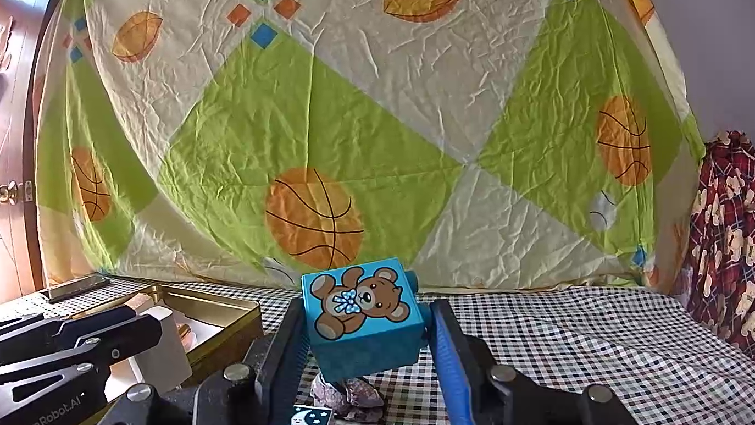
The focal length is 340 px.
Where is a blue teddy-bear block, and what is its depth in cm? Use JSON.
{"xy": [364, 319], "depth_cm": 10.7}
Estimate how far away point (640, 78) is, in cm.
44.0
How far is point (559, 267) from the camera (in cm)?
49.1
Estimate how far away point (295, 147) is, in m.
0.504
